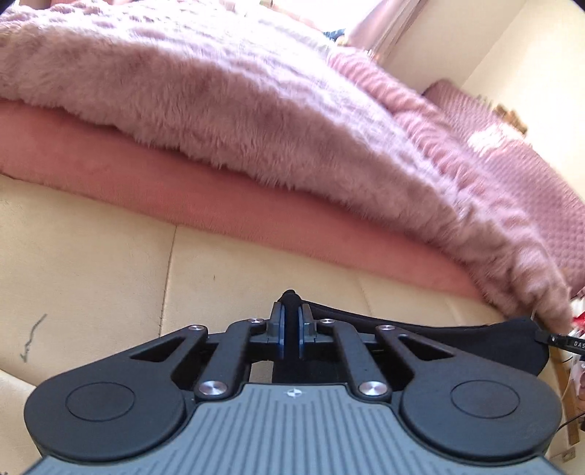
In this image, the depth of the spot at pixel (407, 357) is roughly 7.2 centimeters.
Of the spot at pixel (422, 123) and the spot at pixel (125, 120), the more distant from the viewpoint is the spot at pixel (422, 123).
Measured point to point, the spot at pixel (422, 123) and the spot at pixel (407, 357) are 118.1 centimeters apart.
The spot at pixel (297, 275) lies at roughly 27.0 centimeters from the camera.
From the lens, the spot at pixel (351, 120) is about 34.3 centimeters away.
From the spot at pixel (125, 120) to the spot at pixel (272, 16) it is 200.4 centimeters.
